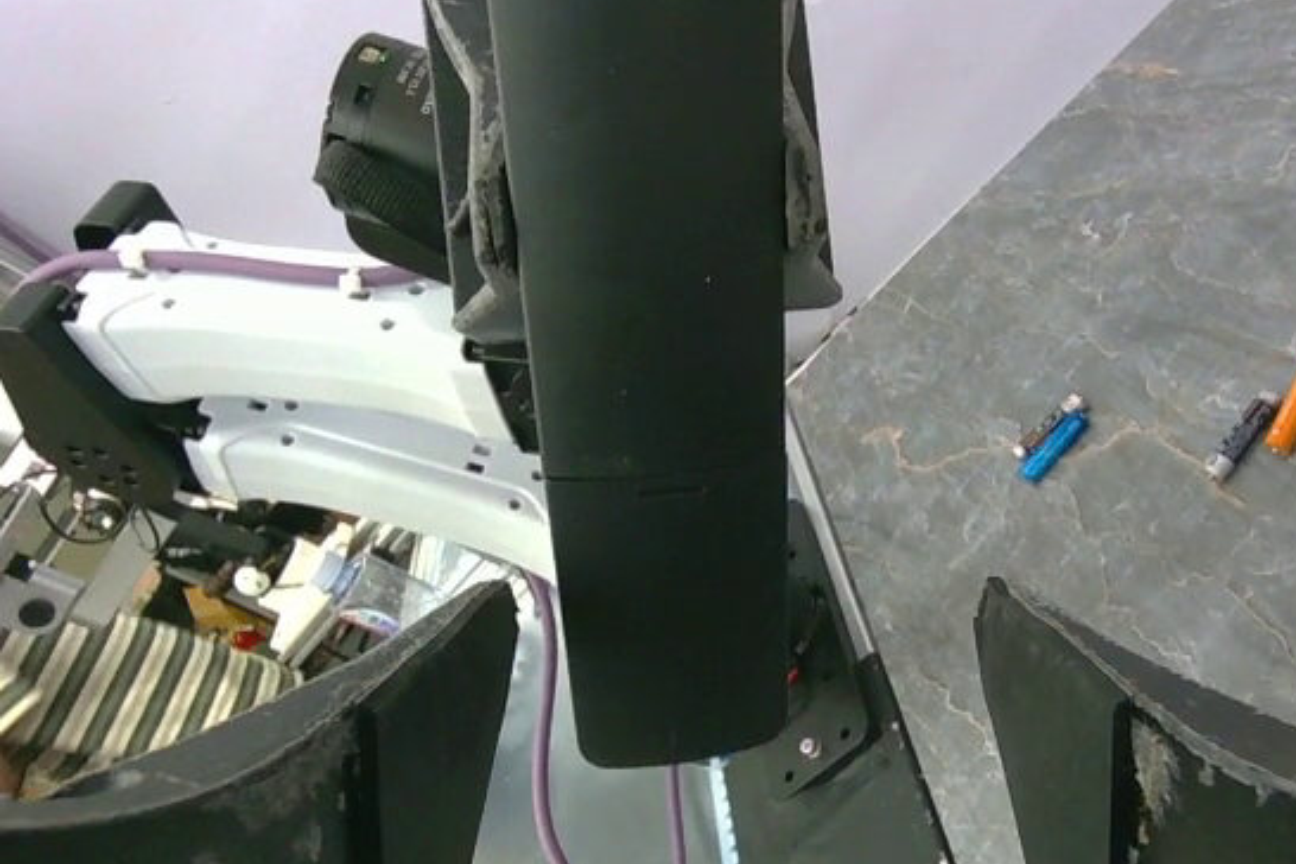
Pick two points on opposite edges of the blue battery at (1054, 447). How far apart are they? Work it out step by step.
Real size: about 4.4 cm
Edge pixels: (1025, 479), (1086, 413)
Apparent size = sqrt((1086 - 1025)^2 + (479 - 413)^2) = 90 px
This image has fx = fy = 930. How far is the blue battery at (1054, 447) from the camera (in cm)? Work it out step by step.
Distance from the camera = focal length * real size / apparent size = 930 * 4.4 / 90 = 45.5 cm
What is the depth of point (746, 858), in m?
0.484
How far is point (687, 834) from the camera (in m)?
0.529
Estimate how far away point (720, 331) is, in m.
0.134
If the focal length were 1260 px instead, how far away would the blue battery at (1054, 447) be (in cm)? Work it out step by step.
Distance from the camera = focal length * real size / apparent size = 1260 * 4.4 / 90 = 61.6 cm
